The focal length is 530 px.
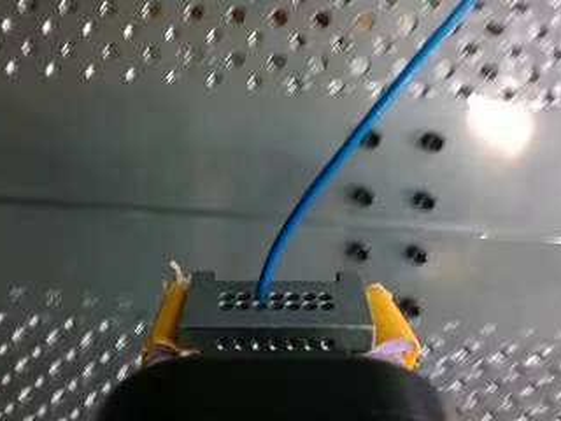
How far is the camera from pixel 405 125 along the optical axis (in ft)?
0.861

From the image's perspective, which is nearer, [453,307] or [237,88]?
[237,88]

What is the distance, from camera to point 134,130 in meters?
0.267

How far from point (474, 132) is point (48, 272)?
236 mm

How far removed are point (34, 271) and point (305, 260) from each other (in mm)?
150

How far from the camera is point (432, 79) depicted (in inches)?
10.12

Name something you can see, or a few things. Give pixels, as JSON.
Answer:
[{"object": "blue cable", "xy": [349, 139]}, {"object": "grey connector", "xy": [276, 314]}]

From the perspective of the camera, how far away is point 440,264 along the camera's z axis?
0.919 feet

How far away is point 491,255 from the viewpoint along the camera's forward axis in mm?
278

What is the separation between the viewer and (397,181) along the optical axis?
10.62 inches

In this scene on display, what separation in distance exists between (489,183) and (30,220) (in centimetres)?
24.0

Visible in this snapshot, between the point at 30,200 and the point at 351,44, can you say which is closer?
the point at 351,44

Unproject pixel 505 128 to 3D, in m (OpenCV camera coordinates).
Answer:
(0.110, -0.040, 0.262)

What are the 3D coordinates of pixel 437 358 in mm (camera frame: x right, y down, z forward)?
(87, 83, 294)

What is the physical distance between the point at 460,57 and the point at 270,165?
0.340 ft

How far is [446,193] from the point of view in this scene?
0.271 m

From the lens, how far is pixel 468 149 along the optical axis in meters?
0.265
